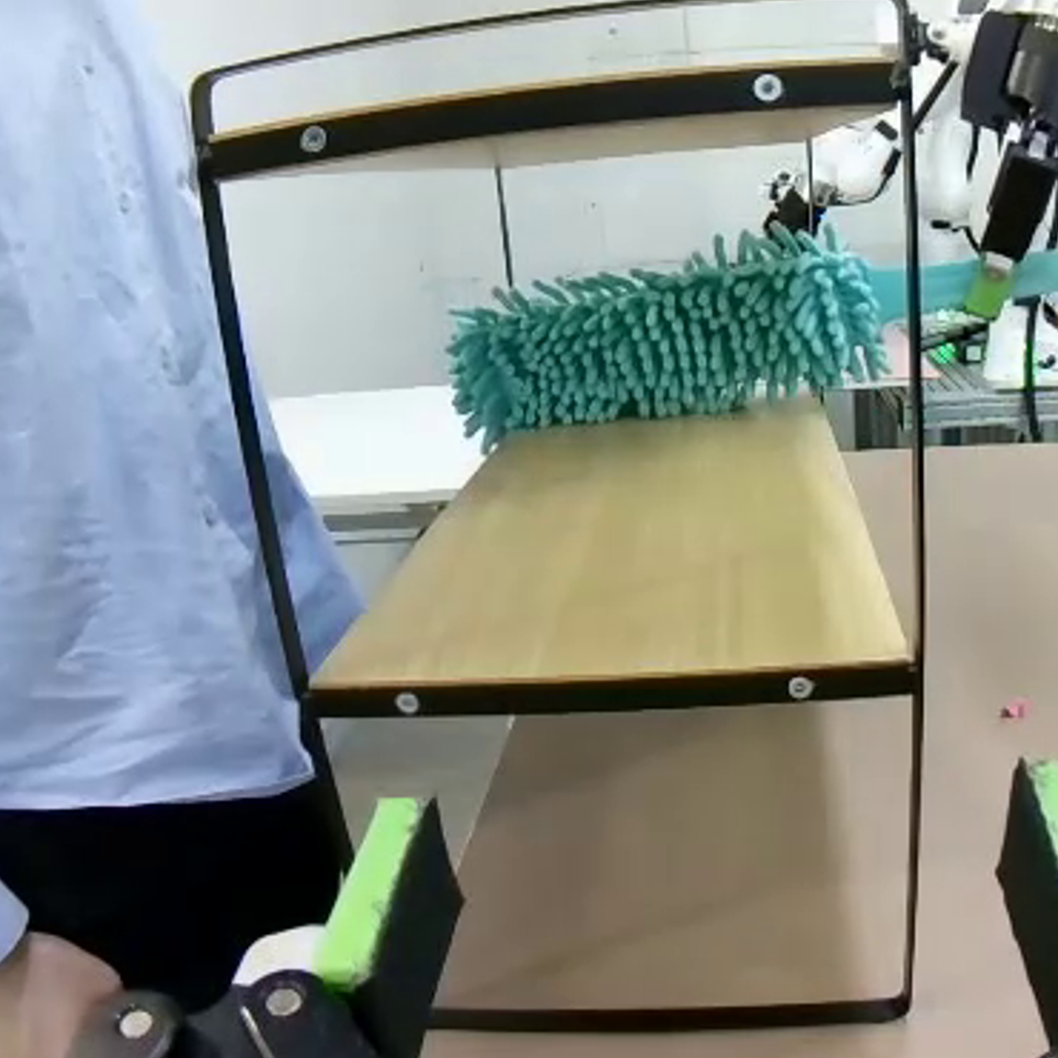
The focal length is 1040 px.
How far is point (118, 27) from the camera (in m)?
0.514
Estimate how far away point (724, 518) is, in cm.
45.5
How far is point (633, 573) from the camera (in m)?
0.402
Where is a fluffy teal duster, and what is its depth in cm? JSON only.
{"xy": [661, 333], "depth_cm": 63.7}
